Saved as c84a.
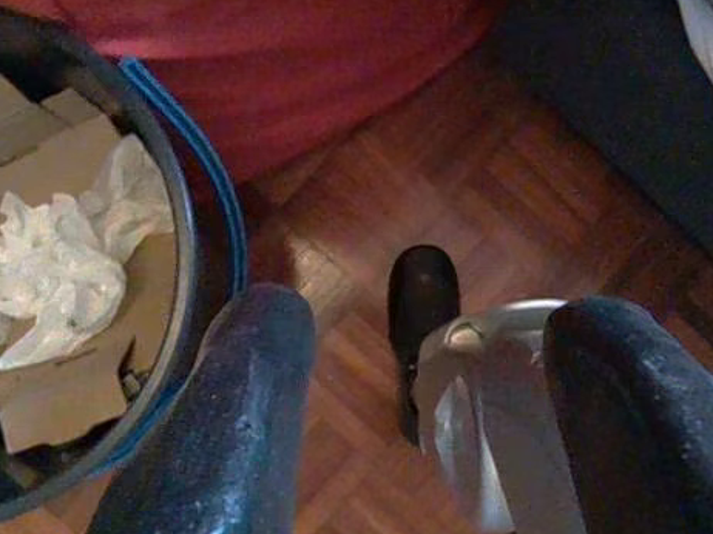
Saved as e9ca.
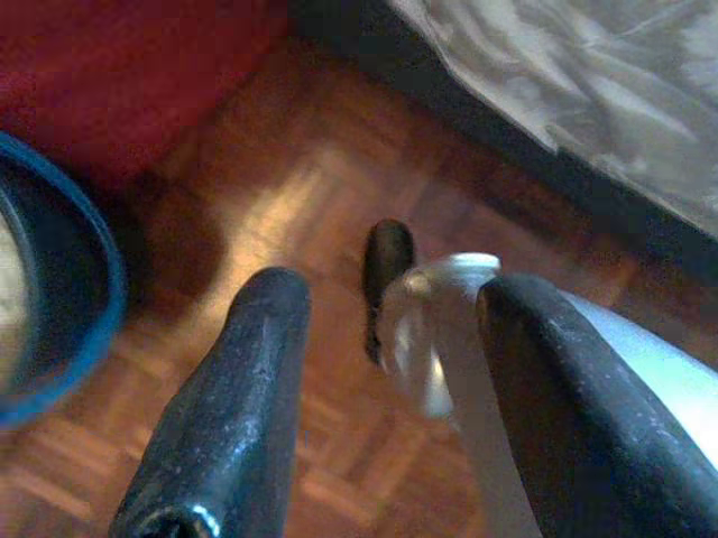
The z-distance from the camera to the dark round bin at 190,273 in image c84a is 34.8 cm.
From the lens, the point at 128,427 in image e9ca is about 67.1 cm away.
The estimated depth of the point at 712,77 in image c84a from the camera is 42.2 cm.
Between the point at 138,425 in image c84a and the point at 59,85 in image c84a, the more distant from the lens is the point at 59,85 in image c84a.
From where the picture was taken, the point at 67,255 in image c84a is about 48.8 cm away.
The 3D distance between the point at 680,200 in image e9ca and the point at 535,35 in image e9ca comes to 20.1 cm.
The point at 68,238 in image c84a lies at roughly 48.9 cm from the camera.
